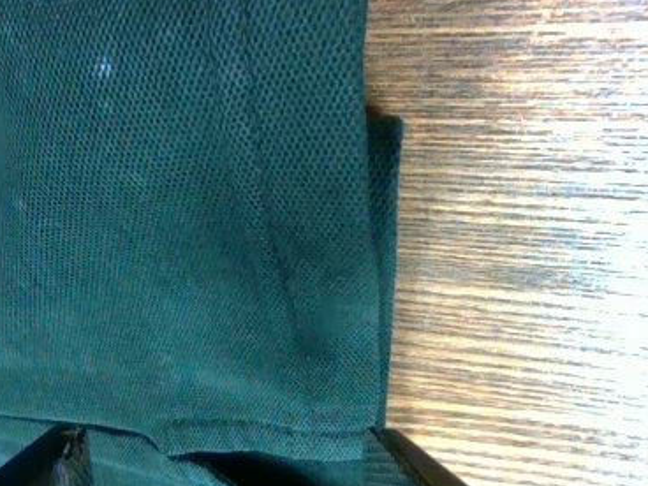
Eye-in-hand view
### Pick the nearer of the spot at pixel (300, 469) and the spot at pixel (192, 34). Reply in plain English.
Looking at the spot at pixel (300, 469) and the spot at pixel (192, 34), what sits nearer the lens is the spot at pixel (192, 34).

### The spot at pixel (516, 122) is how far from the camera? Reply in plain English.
The spot at pixel (516, 122) has a depth from the camera of 9.5 cm.

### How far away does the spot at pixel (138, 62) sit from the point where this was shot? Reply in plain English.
The estimated depth of the spot at pixel (138, 62) from the camera is 7.7 cm.

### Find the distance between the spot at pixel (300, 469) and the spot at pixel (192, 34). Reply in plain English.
The actual distance between the spot at pixel (300, 469) and the spot at pixel (192, 34) is close to 10.0 cm.

